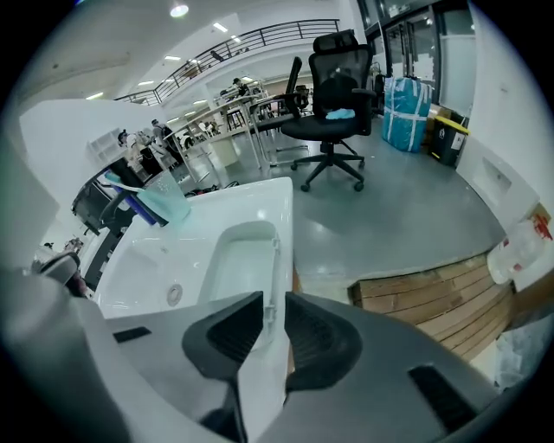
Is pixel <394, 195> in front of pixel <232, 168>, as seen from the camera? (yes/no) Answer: yes
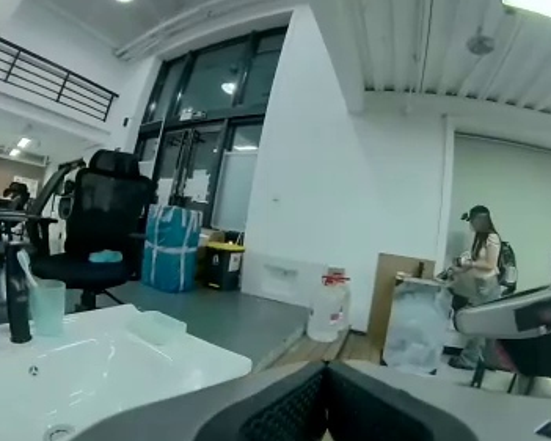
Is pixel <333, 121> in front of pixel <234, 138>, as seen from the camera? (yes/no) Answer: yes
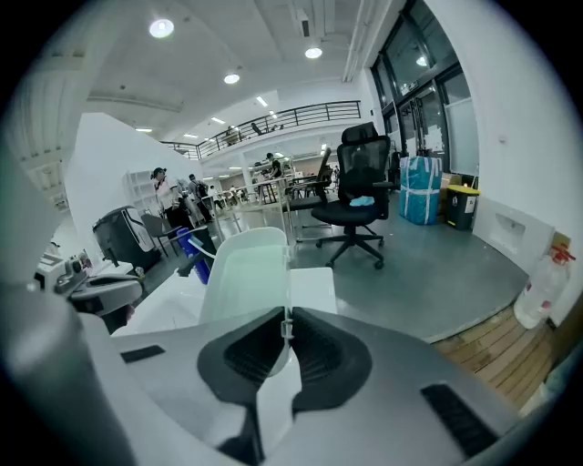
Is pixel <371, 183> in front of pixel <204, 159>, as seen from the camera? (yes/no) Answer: yes
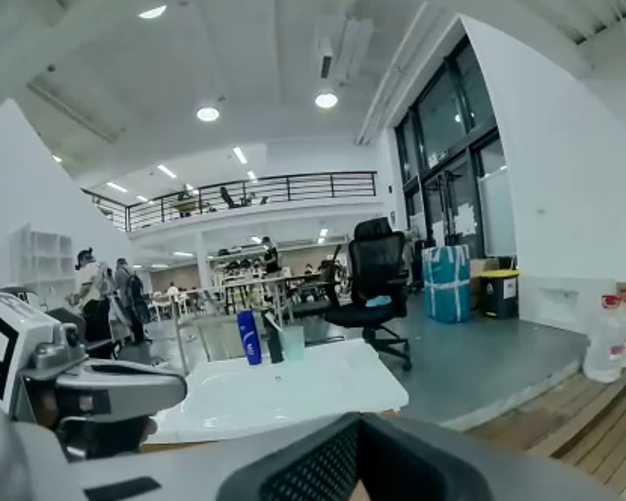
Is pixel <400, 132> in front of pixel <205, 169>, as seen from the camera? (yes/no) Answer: yes
